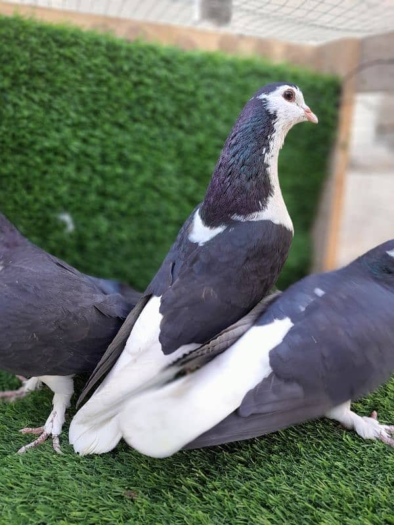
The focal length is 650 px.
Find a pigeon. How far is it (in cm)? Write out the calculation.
Position in the image: (203, 266)
Endpoints: (85, 452), (303, 100)
Size in pixels = √((303 - 85)² + (452 - 100)²) = 414 px
Actual size ≈ 33.0 cm
Distance from the camera = focal length × actual size / size in pixels = 650 × 33.0 / 414 = 51.8 cm
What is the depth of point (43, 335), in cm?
51.1
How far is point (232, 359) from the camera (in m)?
0.485
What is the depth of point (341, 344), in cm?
47.4
